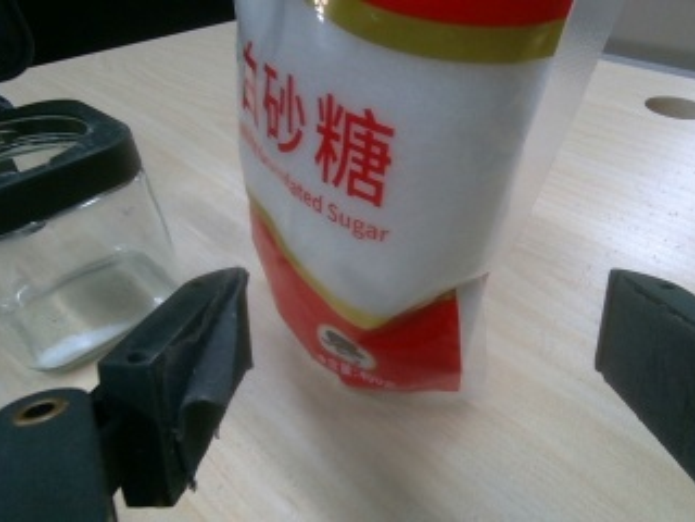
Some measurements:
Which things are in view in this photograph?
A bag of granulated sugar, a clear container with a black rim, and two dark gripper fingers are visible at a light wooden table.
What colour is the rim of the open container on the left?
Black
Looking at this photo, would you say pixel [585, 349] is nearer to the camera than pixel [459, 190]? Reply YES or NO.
NO
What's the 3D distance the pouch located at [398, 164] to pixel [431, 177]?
0.8 cm
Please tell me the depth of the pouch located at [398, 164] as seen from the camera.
10.4 cm
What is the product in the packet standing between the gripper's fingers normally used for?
Sweetening food and drinks
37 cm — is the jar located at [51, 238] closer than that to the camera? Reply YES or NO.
YES
